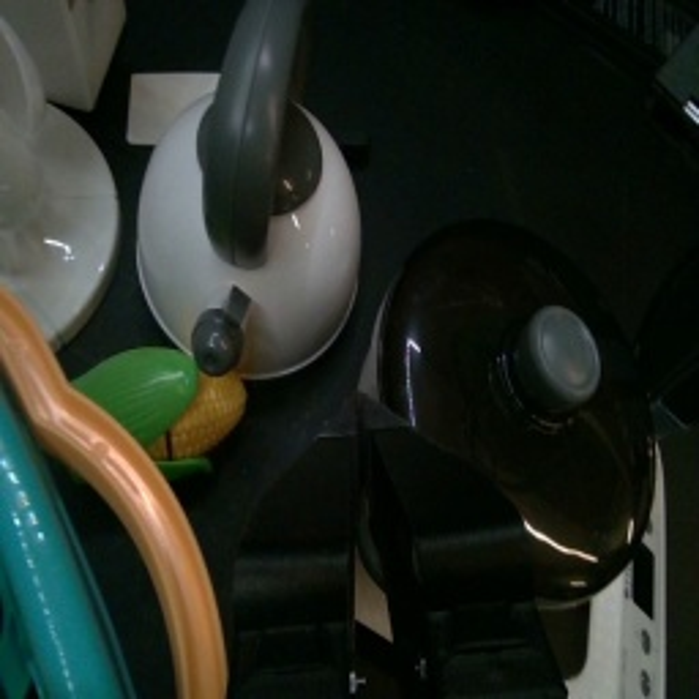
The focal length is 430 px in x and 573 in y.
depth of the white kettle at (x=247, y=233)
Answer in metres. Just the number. 0.157
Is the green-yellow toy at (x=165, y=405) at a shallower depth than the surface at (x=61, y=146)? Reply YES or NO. YES
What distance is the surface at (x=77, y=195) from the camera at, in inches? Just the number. 8.6
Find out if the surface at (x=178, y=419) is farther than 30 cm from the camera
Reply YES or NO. NO
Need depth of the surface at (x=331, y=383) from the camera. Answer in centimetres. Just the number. 23.4
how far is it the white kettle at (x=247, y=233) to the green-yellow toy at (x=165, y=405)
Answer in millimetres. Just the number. 63
